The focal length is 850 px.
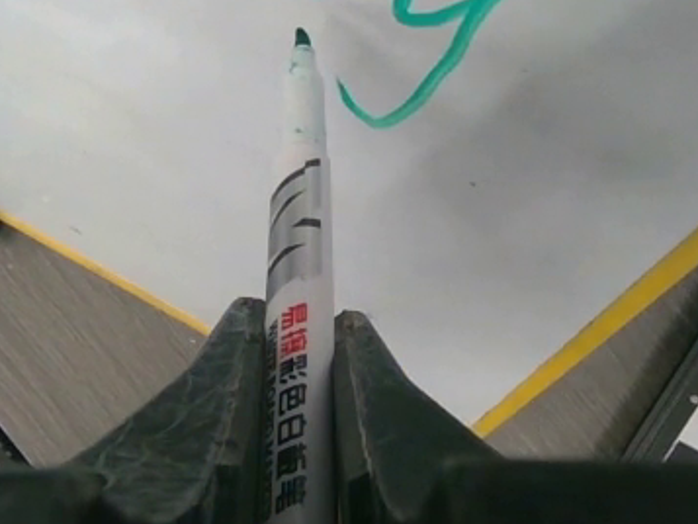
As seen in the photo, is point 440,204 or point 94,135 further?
point 94,135

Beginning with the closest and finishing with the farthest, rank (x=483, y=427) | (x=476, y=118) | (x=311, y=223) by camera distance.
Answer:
(x=311, y=223) < (x=476, y=118) < (x=483, y=427)

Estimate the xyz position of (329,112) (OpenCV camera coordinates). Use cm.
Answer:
(-0.5, -3.6, 20.5)

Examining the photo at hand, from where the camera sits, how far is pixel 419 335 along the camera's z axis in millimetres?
275

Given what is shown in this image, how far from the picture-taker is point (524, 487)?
3.5 cm

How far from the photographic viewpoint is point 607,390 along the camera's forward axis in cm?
36.9

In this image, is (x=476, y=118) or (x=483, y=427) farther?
(x=483, y=427)

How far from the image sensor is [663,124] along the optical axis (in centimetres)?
16.2

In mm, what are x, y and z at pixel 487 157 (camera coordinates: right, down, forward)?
(31, -24, 193)

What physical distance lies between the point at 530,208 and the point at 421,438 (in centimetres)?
12.0

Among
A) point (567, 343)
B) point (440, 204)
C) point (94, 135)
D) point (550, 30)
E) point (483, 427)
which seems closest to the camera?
point (550, 30)

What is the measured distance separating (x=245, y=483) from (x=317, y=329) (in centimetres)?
3.6

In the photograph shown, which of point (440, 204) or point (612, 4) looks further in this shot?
point (440, 204)

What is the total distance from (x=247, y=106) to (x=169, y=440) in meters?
0.144

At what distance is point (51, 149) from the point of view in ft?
0.948

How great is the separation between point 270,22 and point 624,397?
251 millimetres

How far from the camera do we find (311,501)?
0.335 ft

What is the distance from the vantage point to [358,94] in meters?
0.195

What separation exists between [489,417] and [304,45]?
0.174 m

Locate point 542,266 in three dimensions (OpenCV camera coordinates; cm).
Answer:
(4.9, 0.1, 21.5)

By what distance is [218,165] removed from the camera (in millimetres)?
248

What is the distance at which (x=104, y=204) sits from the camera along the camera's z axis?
30.5 centimetres

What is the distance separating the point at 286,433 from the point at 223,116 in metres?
0.135
